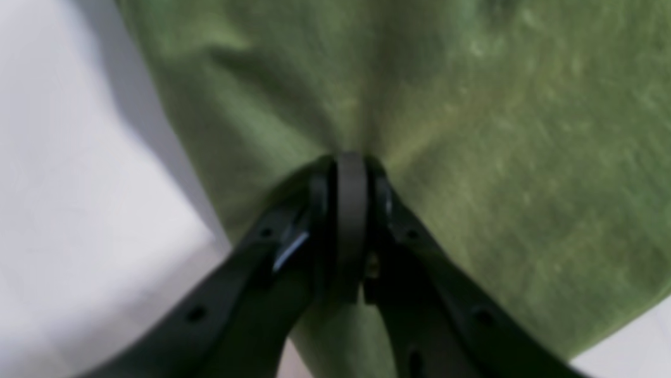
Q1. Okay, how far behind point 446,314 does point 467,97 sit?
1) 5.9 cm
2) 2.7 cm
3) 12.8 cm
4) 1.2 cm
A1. 1

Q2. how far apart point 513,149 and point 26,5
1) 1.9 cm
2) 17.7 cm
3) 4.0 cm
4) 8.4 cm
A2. 2

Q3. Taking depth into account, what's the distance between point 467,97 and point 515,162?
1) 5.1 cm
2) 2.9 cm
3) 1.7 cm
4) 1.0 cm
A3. 2

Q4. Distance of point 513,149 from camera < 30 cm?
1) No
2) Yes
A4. 2

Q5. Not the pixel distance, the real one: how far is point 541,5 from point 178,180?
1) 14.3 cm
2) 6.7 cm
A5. 1

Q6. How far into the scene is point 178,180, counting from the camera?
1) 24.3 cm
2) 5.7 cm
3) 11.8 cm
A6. 3

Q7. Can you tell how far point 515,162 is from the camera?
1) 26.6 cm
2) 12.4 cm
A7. 2

